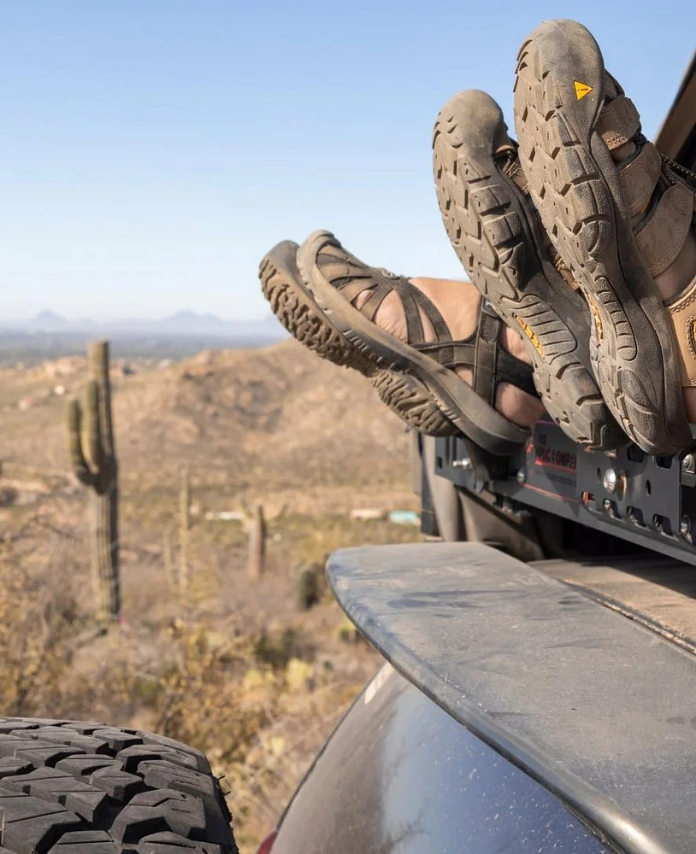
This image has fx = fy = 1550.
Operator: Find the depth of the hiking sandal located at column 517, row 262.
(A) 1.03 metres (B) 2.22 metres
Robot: (A)
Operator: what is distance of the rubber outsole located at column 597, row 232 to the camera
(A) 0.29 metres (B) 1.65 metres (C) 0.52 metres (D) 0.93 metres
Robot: (D)
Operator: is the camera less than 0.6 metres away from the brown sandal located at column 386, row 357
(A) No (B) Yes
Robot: (A)
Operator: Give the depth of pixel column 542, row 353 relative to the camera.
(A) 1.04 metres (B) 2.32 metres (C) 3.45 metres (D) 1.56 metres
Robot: (A)
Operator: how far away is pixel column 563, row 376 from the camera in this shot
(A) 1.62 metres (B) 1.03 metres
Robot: (B)
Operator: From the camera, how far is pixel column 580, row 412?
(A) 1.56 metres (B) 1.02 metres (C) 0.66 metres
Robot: (B)
